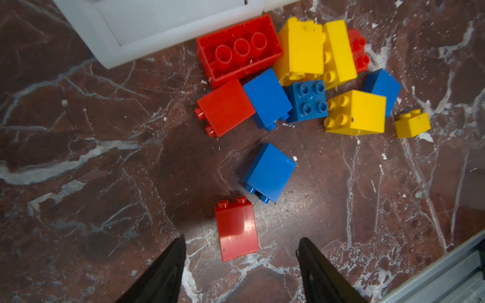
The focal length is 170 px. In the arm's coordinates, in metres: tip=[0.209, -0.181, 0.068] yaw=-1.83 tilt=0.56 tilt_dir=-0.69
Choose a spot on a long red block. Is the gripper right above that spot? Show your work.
Long red block: at (238, 51)
Where the gripper would land: (225, 219)
Gap right in the picture ~ 0.010 m
Gap up in the picture ~ 0.129 m
Picture right, in the arm's axes = (cos(yaw), sin(yaw)) = (cos(-1.83), sin(-1.83)) = (-0.256, -0.967)
Picture up, in the arm's axes = (-sin(yaw), cos(yaw)) = (0.967, -0.256)
Move = gap right * picture right + gap up * picture up = 0.010 * (-0.256, -0.967) + 0.129 * (0.967, -0.256) = (0.122, -0.043) m
New position = tip + move = (0.209, -0.181) + (0.122, -0.043) = (0.331, -0.224) m
Length of the move = sqrt(0.122**2 + (-0.043)**2) = 0.129 m
Lined up (within 0.02 m)? 0.129 >= 0.02, so no
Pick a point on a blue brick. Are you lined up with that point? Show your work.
Blue brick: at (266, 177)
Where the gripper would land: (225, 219)
Gap right in the picture ~ 0.036 m
Gap up in the picture ~ 0.031 m
Picture right, in the arm's axes = (cos(yaw), sin(yaw)) = (cos(-1.83), sin(-1.83)) = (-0.256, -0.967)
Picture up, in the arm's axes = (-sin(yaw), cos(yaw)) = (0.967, -0.256)
Move = gap right * picture right + gap up * picture up = 0.036 * (-0.256, -0.967) + 0.031 * (0.967, -0.256) = (0.021, -0.043) m
New position = tip + move = (0.209, -0.181) + (0.021, -0.043) = (0.230, -0.224) m
Length of the move = sqrt(0.021**2 + (-0.043)**2) = 0.048 m
Lined up (within 0.02 m)? 0.048 >= 0.02, so no
